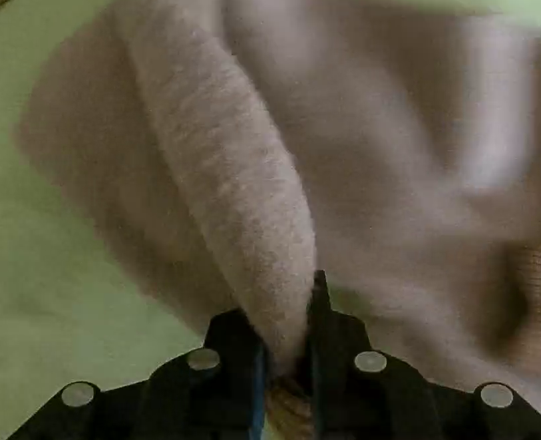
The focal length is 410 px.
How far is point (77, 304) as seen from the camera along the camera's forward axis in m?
0.158

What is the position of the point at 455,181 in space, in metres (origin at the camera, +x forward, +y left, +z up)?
(0.186, -0.090, 0.017)

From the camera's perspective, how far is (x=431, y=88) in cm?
18.8

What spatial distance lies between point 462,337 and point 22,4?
0.947 ft

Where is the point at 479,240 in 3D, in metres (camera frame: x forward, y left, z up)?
(0.183, -0.101, -0.012)

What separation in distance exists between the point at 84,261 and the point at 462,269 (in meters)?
0.170

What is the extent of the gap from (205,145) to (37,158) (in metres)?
0.099

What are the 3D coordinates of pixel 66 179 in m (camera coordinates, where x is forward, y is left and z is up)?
(0.167, 0.091, 0.016)

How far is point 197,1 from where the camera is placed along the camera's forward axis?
0.183m

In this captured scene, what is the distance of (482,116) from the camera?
18.6 cm

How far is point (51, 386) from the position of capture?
14.8 centimetres

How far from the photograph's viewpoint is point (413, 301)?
0.572ft

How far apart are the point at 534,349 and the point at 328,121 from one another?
154 mm

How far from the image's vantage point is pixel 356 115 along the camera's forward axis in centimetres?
18.6

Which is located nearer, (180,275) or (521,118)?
(180,275)

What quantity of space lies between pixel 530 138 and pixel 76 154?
231 millimetres

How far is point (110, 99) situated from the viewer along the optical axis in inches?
6.34

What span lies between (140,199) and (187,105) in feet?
0.158

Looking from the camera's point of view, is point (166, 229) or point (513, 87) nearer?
point (166, 229)

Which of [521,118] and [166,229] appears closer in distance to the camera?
[166,229]

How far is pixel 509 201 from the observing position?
0.189m
